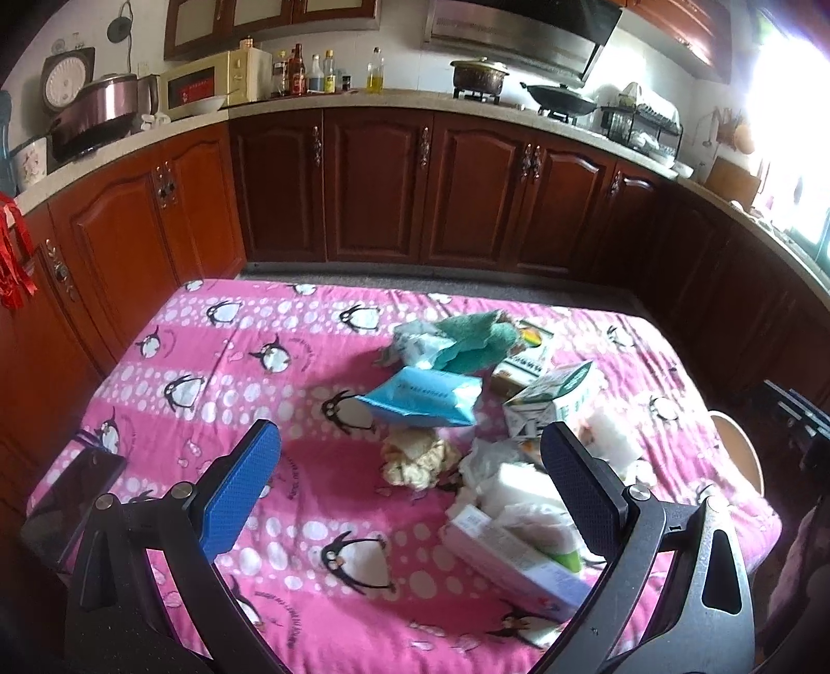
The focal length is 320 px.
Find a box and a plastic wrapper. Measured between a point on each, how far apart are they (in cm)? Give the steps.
Box: at (551, 590), depth ≈ 12.9 cm
Plastic wrapper: at (425, 398), depth ≈ 23.5 cm
Gap in the image plane ≈ 12.4 cm
Depth gap = 23.5 - 12.9 = 10.6 cm
Total distance = √(gap in the image plane² + depth gap²) = √(12.4² + 10.6²) = 16.3 cm
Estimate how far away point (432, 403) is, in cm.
23.2
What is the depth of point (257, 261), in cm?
131.9
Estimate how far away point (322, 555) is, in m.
0.195
